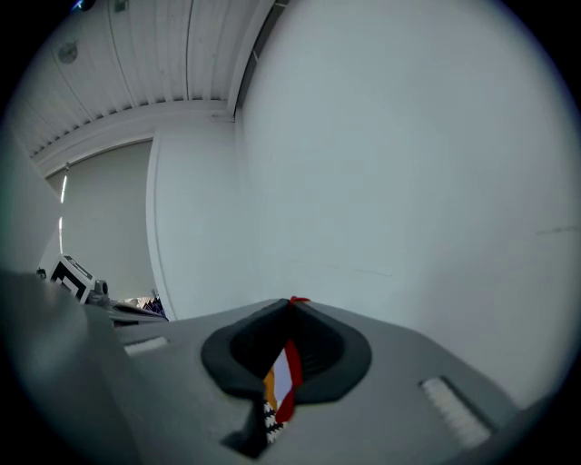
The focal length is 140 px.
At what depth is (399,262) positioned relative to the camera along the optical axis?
0.244m

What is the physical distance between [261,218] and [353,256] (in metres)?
0.747

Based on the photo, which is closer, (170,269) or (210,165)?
(170,269)

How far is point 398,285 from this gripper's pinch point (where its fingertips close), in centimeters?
28.7

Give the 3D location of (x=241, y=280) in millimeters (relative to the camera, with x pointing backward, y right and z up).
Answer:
(-1339, -532, -496)

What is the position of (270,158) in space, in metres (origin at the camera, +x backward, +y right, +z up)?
(-0.724, -0.121, 0.423)

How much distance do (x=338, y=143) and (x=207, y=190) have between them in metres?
1.397

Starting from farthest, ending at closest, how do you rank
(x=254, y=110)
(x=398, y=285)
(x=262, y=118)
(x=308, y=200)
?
(x=254, y=110) > (x=262, y=118) > (x=308, y=200) > (x=398, y=285)

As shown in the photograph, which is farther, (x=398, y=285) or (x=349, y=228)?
(x=349, y=228)

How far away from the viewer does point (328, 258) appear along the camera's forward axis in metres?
0.443

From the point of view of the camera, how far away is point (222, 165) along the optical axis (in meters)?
1.356

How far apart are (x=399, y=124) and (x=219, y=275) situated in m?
1.563

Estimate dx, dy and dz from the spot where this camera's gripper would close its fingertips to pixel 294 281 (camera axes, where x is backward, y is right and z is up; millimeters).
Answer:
(-573, 19, -195)

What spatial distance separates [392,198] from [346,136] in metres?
0.203

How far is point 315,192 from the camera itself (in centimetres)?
45.2

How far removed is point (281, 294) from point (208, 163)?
151.3 centimetres

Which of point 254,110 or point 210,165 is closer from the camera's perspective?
point 254,110

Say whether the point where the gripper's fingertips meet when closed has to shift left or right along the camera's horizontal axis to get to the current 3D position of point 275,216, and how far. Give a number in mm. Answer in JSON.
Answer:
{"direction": "left", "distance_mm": 87}

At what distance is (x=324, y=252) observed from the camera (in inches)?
17.97

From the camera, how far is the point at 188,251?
1.149 meters

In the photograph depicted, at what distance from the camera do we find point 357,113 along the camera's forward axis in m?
0.257

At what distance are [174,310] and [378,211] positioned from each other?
5.738 ft

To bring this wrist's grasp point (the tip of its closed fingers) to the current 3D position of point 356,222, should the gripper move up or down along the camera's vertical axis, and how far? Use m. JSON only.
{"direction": "up", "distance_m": 0.080}

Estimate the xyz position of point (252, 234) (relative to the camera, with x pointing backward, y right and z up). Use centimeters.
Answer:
(-124.9, -36.6, -2.1)

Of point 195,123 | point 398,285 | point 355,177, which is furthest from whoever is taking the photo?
point 195,123

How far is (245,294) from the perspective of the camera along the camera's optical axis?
1.341 meters

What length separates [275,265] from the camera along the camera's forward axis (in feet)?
2.891
